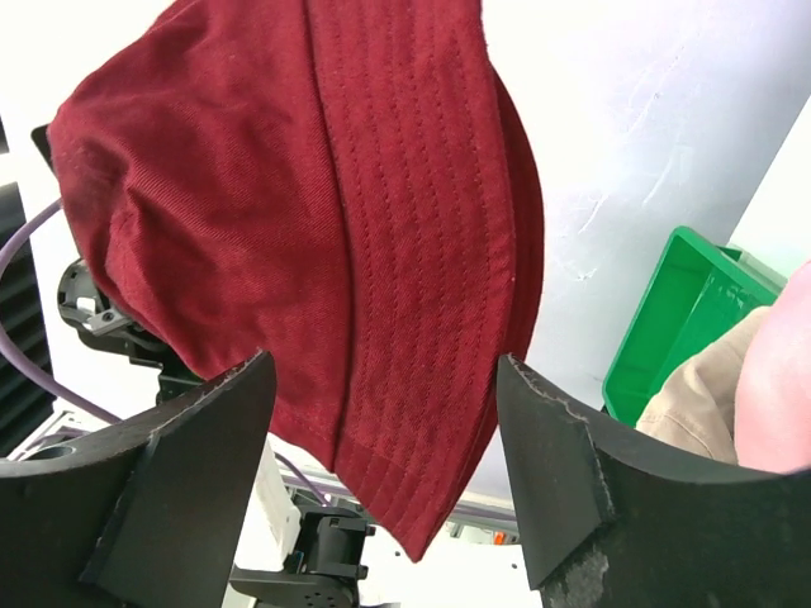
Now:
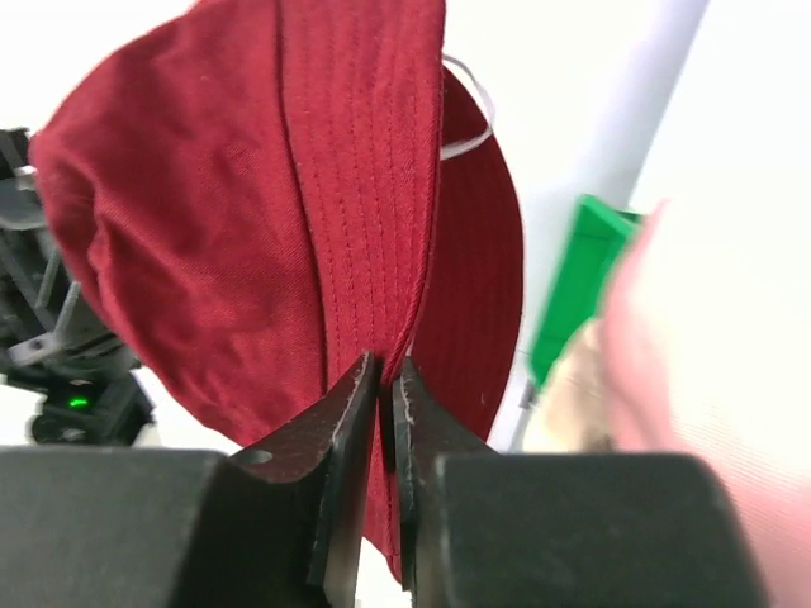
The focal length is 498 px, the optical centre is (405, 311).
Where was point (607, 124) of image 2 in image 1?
[711, 156]
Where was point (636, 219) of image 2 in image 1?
[740, 257]
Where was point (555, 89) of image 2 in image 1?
[660, 118]
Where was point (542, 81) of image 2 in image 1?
[647, 110]
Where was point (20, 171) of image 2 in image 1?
hidden
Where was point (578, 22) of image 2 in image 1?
[691, 52]
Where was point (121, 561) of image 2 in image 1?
on the gripper
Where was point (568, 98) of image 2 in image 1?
[672, 128]
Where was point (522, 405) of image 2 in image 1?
hidden
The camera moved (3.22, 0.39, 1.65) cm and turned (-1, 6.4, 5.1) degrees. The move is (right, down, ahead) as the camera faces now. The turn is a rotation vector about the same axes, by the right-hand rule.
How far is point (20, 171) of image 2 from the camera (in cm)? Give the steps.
Match in image 1: hidden, so can't triangulate
Estimated depth ≈ 29.1 cm
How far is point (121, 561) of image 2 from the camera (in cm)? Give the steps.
Match in image 1: it moves with the camera, so can't triangulate
Estimated depth ≈ 2.9 cm
